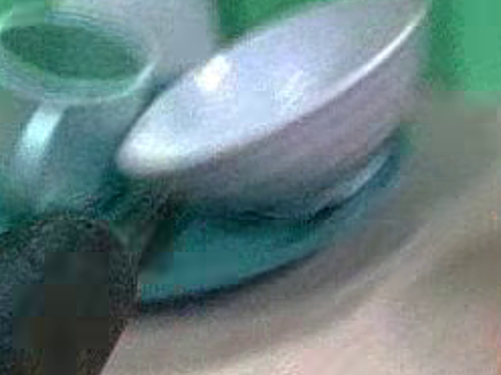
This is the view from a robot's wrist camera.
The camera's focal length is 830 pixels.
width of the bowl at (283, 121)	12 cm
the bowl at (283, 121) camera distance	31 cm
